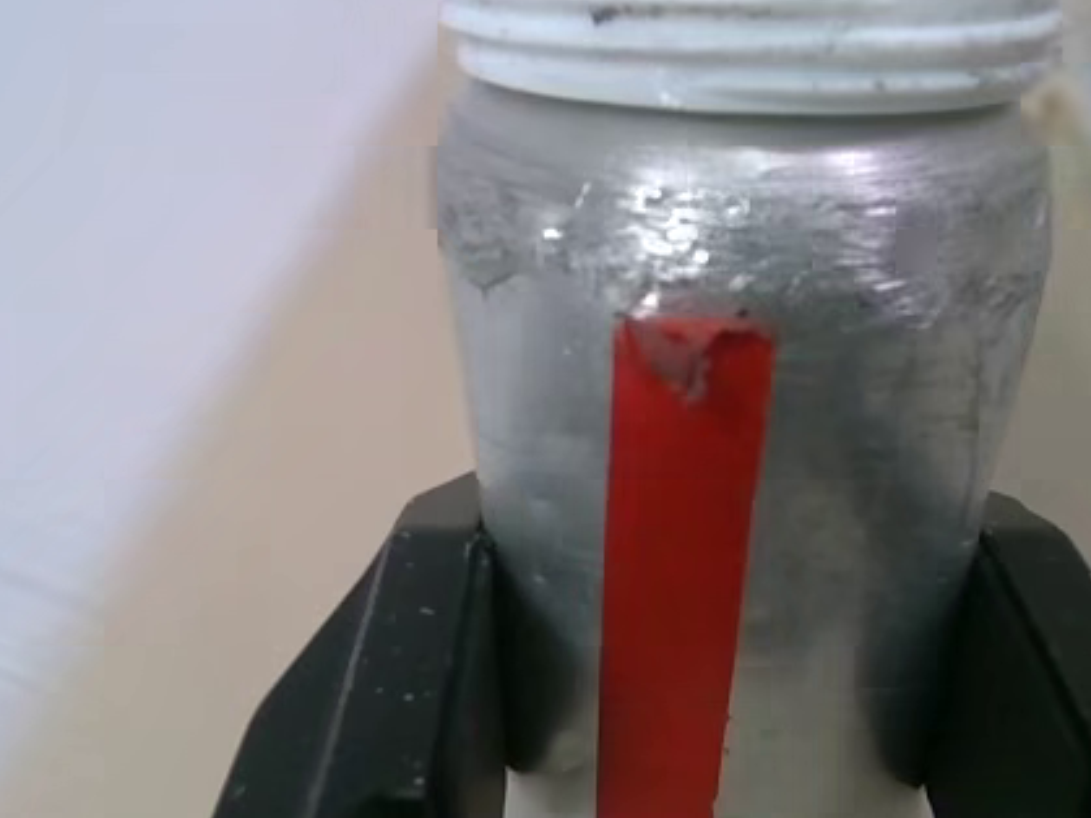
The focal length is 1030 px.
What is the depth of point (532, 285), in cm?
6.3
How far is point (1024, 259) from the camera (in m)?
0.065
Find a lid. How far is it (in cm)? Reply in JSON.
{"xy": [798, 19], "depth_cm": 5.6}
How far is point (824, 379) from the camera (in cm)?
6.1
